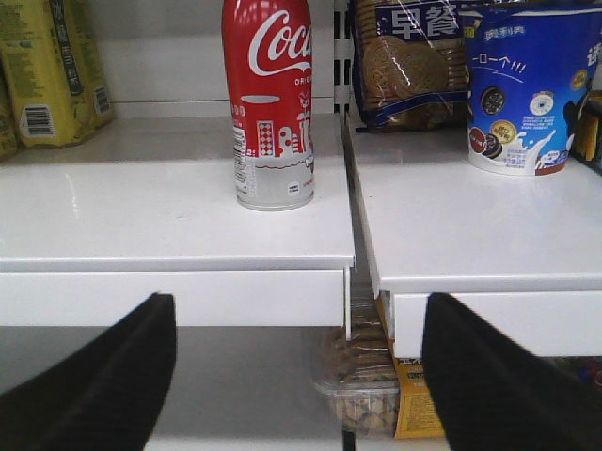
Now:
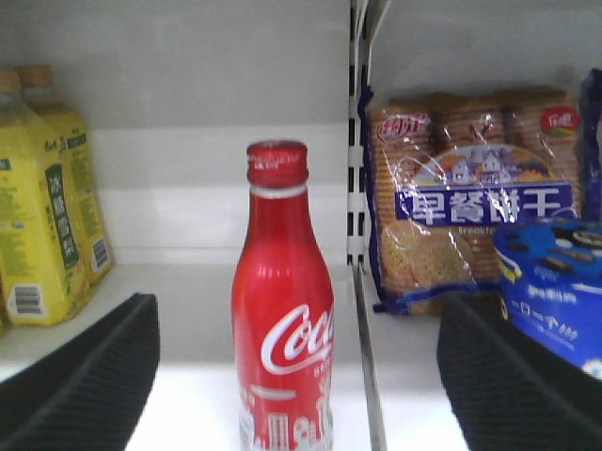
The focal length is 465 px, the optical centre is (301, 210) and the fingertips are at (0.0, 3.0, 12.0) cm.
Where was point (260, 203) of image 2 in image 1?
out of view
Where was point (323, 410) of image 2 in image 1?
[303, 125]
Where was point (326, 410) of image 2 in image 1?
[306, 129]
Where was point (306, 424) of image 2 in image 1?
[289, 132]
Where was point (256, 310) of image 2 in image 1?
[243, 18]
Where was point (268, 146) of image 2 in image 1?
out of view
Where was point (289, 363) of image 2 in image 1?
[272, 67]
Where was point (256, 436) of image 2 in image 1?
[247, 147]
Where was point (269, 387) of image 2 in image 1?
[256, 93]
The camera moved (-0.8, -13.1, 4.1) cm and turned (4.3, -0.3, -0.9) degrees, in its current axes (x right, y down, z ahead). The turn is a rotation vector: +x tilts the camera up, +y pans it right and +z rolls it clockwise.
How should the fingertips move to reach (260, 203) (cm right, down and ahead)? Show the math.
Same point in image 1: out of view, so can't triangulate
Estimated depth ~ 20.7 cm
Right of the camera = (x - centre x) * depth / focal length = (260 - 301) * 20.7 / 465 = -1.8 cm
Down from the camera = (y - centre y) * depth / focal length = (203 - 210) * 20.7 / 465 = -0.3 cm
From the fingertips = (right, down, depth) - fingertips = (-1.8, -0.3, 20.7) - (0.0, 3.0, 12.0) = (-1.8, -3.3, 8.7) cm
If I closed now, would that point be between the fingertips? no
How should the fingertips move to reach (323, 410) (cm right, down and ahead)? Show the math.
Same point in image 1: (303, 125)
Lens distortion: small
With the camera's turn undone = (303, 125) rotated by (-4.3, 0.3, 0.9) degrees = (306, 161)
Disparity in y = 161 - 410 = -249 px
Pixels from centre = 161 - 210 = -49 px
Depth = (focal length * move down - pixels from centre * move ahead) / disparity = (465 * (-13.1) - (-49) * 4.1) / (-249) = (-6091.5 - (-200.9)) / (-249) = -5890.6 / (-249) = 23.7 cm
Right of the camera = (x - centre x) * depth / focal length = (323 - 301) * 23.7 / 465 = 1.1 cm
Down from the camera = (y - centre y) * depth / focal length = (410 - 210) * 23.7 / 465 = 10.2 cm
From the fingertips = (right, down, depth) - fingertips = (1.1, 10.2, 23.7) - (0.0, 3.0, 12.0) = (1.1, 7.2, 11.7) cm
If I closed now, would that point be between the fingertips? no
